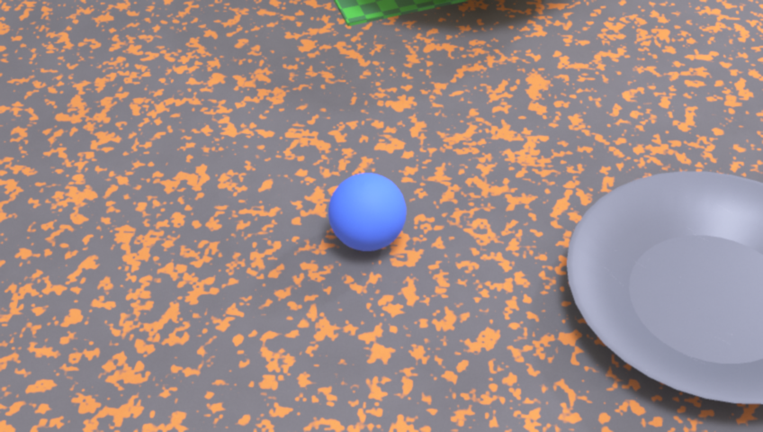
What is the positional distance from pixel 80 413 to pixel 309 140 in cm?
20.7

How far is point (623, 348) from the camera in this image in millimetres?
486

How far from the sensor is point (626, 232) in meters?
0.55

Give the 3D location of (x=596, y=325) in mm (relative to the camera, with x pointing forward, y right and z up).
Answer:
(494, 99, -51)

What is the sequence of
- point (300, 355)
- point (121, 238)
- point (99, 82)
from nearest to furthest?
1. point (300, 355)
2. point (121, 238)
3. point (99, 82)

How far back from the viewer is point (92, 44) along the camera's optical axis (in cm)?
67.9

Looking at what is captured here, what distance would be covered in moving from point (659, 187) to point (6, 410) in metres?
0.34

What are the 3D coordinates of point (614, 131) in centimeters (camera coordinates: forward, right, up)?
(61.5, 13.4, 4.8)

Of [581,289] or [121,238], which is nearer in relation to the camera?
[581,289]

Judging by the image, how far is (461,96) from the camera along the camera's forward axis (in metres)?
0.64

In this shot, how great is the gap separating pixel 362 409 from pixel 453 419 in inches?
1.64

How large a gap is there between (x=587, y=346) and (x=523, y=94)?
0.618 ft

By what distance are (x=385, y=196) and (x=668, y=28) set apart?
0.859 ft

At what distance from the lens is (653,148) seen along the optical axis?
0.60m

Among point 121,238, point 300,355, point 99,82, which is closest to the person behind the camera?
point 300,355

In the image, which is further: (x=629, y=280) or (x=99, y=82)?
(x=99, y=82)

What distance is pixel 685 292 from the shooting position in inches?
20.71

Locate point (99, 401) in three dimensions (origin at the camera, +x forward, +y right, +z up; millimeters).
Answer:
(491, -130, -85)

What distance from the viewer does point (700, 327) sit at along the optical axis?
1.678ft

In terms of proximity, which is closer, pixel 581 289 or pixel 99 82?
pixel 581 289

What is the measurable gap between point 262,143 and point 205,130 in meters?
0.04

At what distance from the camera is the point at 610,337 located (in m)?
0.49

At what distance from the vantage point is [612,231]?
543mm
